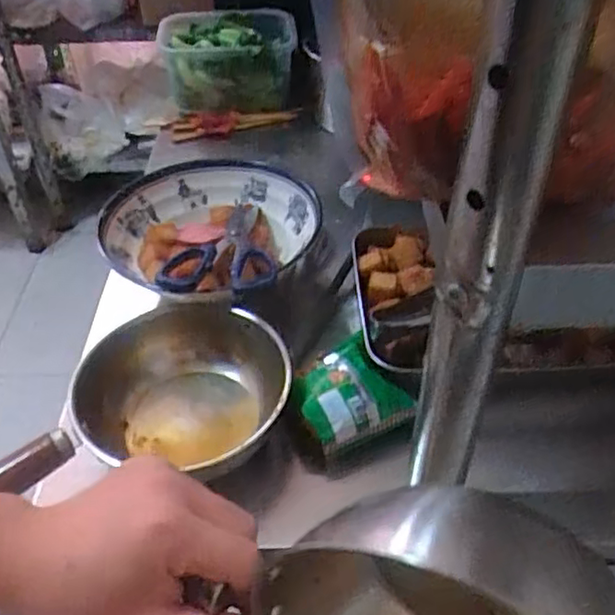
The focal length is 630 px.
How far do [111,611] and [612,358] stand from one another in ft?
1.36

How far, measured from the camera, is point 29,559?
0.912 feet

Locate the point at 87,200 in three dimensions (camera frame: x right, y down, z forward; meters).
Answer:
(-0.771, -0.375, 2.189)

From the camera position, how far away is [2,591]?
27.7 centimetres

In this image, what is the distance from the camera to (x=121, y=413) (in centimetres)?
50.2

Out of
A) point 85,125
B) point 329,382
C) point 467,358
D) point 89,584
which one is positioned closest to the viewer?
point 89,584

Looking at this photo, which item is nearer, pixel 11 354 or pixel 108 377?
pixel 108 377

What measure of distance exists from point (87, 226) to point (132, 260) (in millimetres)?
1504

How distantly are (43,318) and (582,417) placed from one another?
1.53 meters

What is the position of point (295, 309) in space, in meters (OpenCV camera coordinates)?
(-0.011, 0.002, 0.618)

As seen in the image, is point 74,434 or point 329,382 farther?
point 329,382

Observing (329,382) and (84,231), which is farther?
(84,231)

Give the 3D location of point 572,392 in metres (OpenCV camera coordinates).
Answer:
(0.224, 0.072, 0.529)

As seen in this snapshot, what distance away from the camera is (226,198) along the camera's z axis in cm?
67.6

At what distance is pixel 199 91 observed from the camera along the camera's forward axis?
2.959 ft

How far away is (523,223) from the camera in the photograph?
249mm

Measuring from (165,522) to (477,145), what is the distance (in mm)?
204

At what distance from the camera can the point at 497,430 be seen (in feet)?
1.81

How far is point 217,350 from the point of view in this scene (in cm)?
52.5

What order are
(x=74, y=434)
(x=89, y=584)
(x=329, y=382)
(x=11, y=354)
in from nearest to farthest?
1. (x=89, y=584)
2. (x=74, y=434)
3. (x=329, y=382)
4. (x=11, y=354)

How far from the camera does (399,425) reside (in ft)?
1.57

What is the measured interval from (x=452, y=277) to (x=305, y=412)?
227mm

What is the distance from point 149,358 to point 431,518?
30.9 cm
